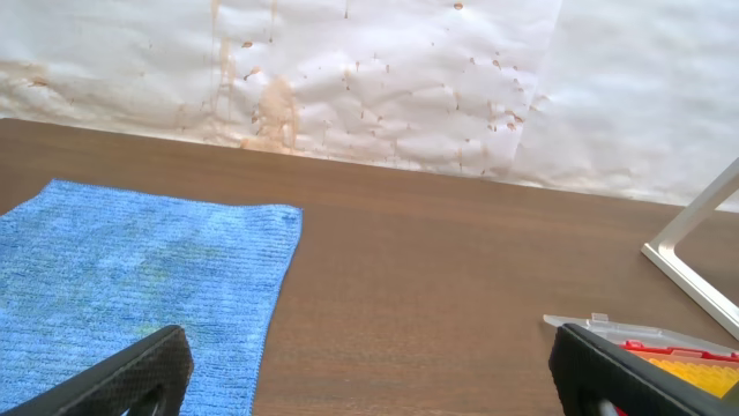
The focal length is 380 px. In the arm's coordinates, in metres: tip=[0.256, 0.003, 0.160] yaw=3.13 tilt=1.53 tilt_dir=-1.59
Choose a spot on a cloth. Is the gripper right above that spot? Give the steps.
Cloth: pixel (127, 261)
Spot straight below the gripper: below the image
Offset right in the image ≈ -0.207 m
Offset up in the image ≈ 0.198 m
Image right, in the arm's axes = (cos(yaw), sin(yaw)) = (cos(3.13), sin(3.13)) = (-1.000, 0.012)
Image up, in the arm's axes = (-sin(yaw), cos(yaw)) = (-0.012, -1.000)
Move = offset right · image right + offset up · image up = -0.207 · (-1.000, 0.012) + 0.198 · (-0.012, -1.000) = (0.205, -0.200) m
Goal = tip + move = (0.256, 0.003) + (0.205, -0.200) = (0.461, -0.197) m
Length of the move = √(0.205² + (-0.200)²) = 0.286 m
Lined up (within 0.02 m)? 0.286 ≥ 0.02, so no
